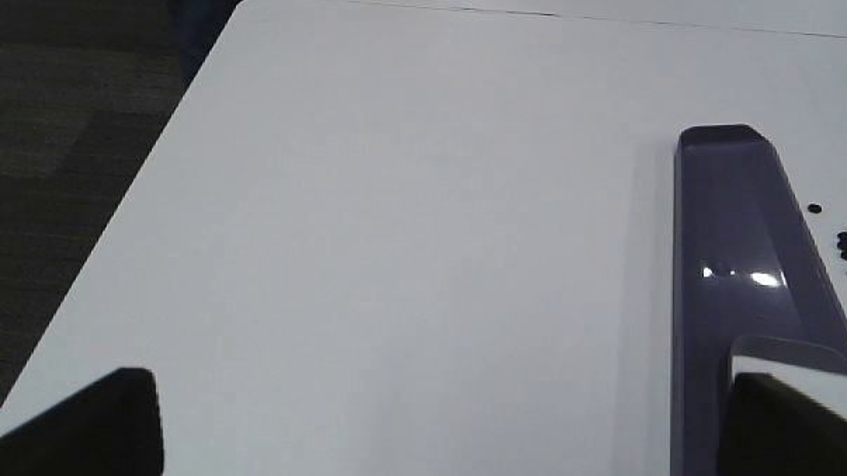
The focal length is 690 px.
Q: gap between jaw tips and the dustpan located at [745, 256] (centimeters)?
A: 38.2cm
